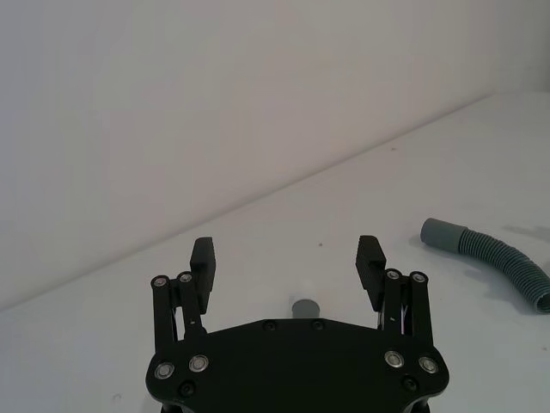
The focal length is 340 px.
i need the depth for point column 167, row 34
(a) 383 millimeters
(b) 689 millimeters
a
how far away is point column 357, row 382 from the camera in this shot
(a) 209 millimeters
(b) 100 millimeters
b
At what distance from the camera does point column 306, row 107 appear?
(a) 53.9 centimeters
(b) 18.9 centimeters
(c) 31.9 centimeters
a
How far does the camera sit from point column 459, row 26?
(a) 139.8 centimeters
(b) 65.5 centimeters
b
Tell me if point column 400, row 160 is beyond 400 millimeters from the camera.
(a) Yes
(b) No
a
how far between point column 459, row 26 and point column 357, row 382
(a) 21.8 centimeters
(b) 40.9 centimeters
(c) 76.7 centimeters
c
